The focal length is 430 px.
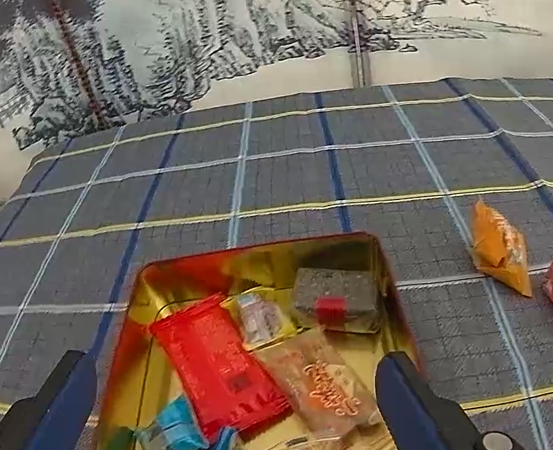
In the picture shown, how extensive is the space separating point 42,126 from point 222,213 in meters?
0.553

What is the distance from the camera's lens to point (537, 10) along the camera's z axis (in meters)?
0.622

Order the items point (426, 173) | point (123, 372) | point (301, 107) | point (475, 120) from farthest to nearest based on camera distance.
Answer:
point (301, 107) > point (475, 120) > point (426, 173) > point (123, 372)

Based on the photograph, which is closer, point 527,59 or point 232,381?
point 232,381

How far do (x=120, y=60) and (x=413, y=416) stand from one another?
2.473 ft

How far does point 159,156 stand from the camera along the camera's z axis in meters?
0.549

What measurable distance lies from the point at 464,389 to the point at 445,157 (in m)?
0.278

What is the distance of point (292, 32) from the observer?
0.690m

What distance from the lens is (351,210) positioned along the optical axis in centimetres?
39.7

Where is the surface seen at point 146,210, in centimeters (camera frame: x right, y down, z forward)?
(-14.3, -1.6, 45.2)

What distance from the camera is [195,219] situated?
0.424m

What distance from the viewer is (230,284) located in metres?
0.323

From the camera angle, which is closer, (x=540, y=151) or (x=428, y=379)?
(x=428, y=379)

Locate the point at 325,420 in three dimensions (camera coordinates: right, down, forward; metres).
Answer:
(0.030, 0.109, 0.221)

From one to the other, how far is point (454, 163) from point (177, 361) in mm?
346

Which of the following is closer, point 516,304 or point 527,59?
point 516,304

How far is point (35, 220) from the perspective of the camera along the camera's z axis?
1.587ft

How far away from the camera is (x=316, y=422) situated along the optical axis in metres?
0.220

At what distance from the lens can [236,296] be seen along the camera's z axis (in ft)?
0.982

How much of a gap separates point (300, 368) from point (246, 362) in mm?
40

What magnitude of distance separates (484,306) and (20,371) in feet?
1.240

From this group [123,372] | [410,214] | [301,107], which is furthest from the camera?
[301,107]

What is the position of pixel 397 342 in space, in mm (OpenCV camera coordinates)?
(78, 73, 254)
